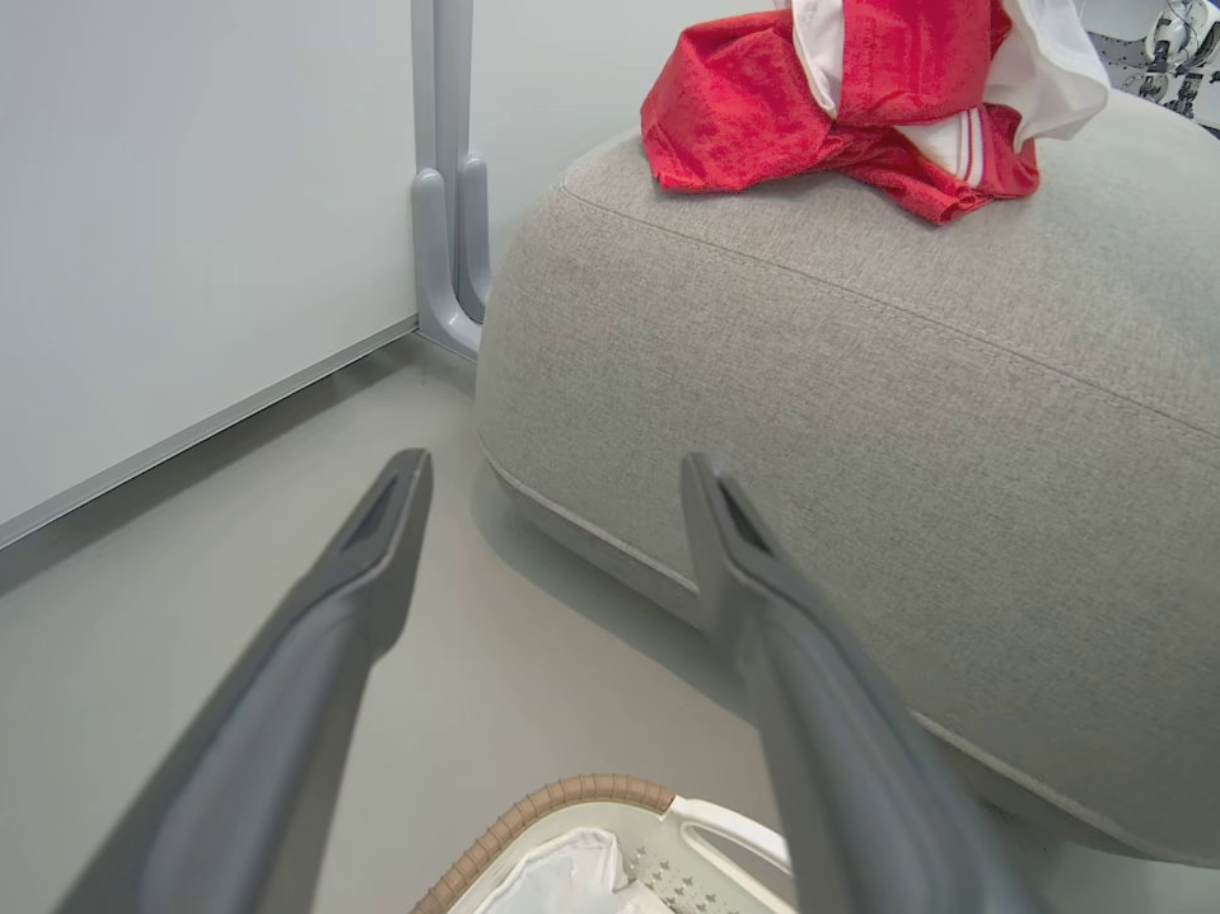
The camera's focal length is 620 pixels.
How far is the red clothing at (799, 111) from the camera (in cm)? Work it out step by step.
Real span ≈ 20.4 cm
Endpoints: (641, 111), (1017, 111)
Span in pixels = 1017 − 641 = 376 px
Depth = focal length × real span / span in pixels = 620 × 20.4 / 376 = 33.6 cm
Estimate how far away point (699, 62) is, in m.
0.34
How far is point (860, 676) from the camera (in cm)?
6.7
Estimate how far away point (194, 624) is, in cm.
48.2
